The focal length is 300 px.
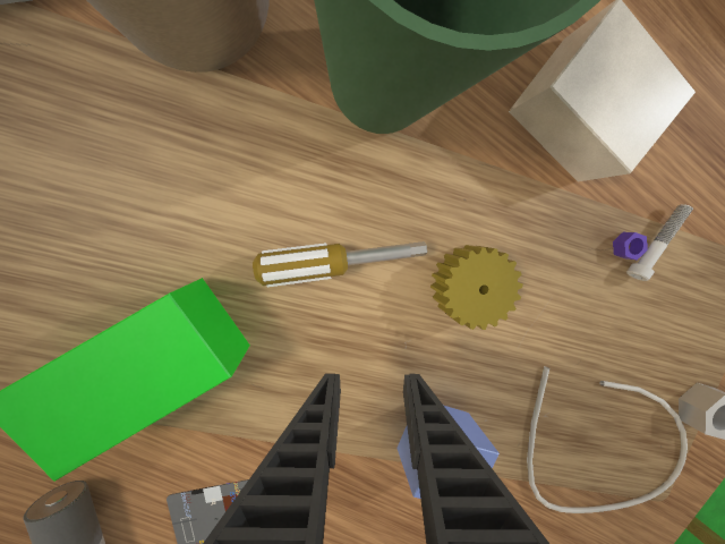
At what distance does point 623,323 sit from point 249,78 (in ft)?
0.941

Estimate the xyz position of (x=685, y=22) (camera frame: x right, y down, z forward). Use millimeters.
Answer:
(199, -154, 187)

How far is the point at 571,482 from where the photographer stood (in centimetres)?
23.2

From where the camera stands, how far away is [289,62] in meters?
0.162

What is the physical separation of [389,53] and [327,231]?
109mm

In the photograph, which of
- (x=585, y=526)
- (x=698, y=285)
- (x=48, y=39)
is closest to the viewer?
(x=48, y=39)

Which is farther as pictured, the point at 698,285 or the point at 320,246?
the point at 698,285

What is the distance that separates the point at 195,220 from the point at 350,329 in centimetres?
10.9

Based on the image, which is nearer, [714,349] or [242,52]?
[242,52]

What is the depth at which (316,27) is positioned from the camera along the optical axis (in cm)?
16.1

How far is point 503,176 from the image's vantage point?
186mm

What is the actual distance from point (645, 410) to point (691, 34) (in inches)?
10.10

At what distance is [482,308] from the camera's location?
176 mm

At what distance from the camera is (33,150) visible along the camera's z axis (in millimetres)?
152

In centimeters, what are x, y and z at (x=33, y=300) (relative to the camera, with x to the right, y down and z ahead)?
(-17.7, 1.6, 16.3)

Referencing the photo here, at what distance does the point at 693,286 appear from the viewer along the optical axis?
217 mm

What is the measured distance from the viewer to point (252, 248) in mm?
174
